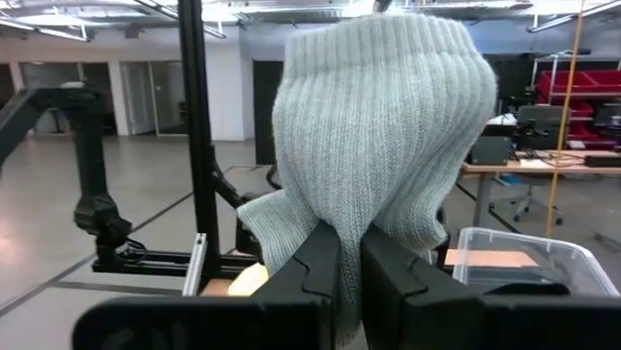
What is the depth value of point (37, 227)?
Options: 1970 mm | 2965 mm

2965 mm

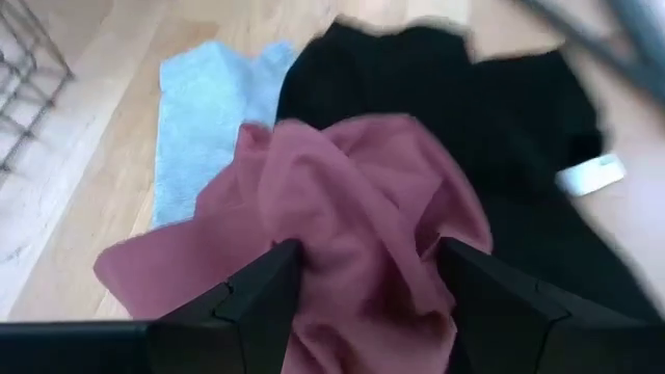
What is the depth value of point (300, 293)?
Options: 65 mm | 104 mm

104 mm

